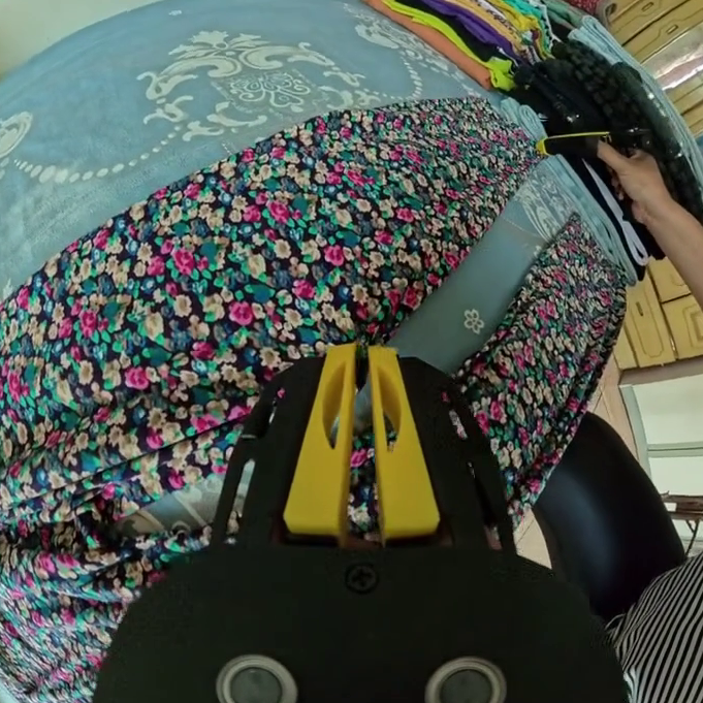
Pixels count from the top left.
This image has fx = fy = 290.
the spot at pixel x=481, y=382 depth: 240 mm
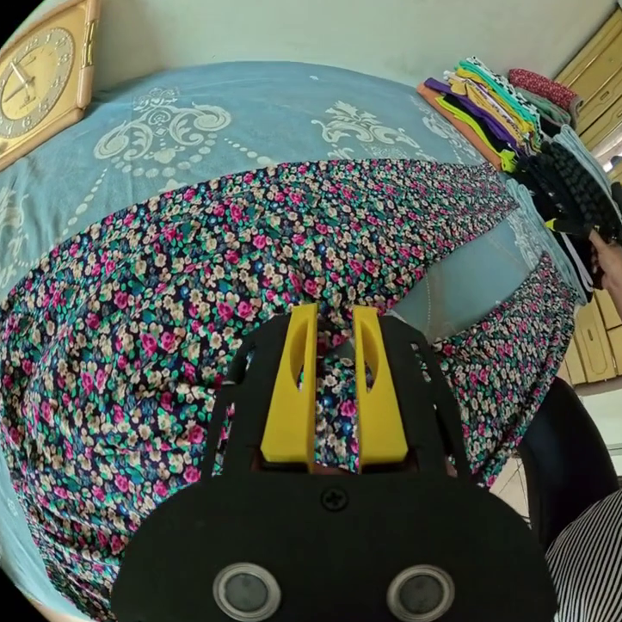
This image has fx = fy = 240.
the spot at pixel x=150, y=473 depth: 178 mm
